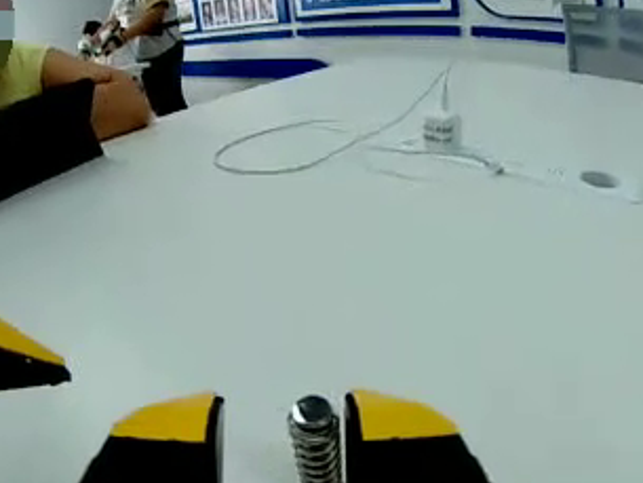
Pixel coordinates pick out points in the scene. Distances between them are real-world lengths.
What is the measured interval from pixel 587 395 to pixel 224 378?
0.174 metres

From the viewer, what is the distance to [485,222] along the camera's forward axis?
31.7 cm

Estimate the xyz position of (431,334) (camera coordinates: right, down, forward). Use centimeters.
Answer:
(5.8, 4.9, 22.5)

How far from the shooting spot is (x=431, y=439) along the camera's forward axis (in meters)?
0.083

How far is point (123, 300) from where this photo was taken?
27.1cm

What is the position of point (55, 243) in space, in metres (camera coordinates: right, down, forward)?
(-0.239, 0.008, 0.350)

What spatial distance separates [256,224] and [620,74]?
5.444ft

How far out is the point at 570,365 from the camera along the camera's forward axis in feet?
0.616

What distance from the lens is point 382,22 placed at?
2.302m

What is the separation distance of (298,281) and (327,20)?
266.8 cm

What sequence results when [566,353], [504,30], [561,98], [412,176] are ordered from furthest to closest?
[504,30] > [561,98] > [412,176] > [566,353]

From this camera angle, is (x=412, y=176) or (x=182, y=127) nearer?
(x=412, y=176)

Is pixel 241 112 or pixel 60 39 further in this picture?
pixel 60 39

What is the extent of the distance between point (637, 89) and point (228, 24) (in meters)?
3.184

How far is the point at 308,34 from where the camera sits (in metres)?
2.707

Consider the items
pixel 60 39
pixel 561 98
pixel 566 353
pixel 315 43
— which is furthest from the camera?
pixel 60 39

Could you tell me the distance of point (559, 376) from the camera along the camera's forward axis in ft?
0.604

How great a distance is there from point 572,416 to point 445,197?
227mm

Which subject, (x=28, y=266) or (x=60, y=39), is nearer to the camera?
(x=28, y=266)

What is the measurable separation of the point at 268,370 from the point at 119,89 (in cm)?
61.5

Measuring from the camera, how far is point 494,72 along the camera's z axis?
2.671 ft

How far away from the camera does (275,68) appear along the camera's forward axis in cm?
307.5

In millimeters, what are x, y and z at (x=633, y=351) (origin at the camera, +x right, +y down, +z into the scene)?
(162, 62, 184)
